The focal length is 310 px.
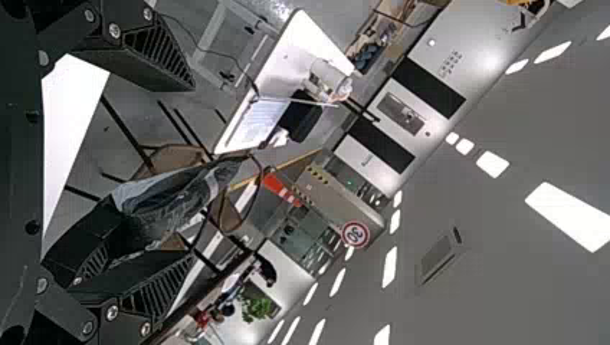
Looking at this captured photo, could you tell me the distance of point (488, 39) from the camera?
7664 millimetres

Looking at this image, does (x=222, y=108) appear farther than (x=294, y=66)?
Yes

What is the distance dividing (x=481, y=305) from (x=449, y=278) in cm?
79.0

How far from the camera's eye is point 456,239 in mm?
3854

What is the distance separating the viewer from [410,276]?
13.992 feet

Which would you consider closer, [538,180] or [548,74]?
[538,180]

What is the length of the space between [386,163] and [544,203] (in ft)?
19.06

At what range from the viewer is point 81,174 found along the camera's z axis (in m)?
1.75

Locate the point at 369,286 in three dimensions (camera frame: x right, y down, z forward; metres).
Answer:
(1.104, 2.030, 5.428)

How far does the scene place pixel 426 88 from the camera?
320.82 inches

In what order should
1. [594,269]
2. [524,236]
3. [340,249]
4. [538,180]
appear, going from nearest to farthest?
[594,269] < [524,236] < [538,180] < [340,249]

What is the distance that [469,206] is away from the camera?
4236 millimetres

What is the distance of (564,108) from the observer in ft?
12.65

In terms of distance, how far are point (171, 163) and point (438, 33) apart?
27.025 ft

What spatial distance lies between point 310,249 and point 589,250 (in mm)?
7831

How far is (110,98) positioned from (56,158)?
1247 millimetres

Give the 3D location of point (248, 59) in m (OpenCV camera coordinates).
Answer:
(-0.412, -0.799, 2.226)

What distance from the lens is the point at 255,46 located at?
2201 mm

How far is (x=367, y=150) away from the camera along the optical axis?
868.3cm

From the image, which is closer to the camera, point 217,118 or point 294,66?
point 294,66

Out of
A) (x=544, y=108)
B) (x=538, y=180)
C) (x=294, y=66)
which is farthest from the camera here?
(x=544, y=108)

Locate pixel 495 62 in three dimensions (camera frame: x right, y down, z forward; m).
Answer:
(4.734, -2.711, 7.704)

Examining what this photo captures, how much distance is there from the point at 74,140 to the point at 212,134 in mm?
2140
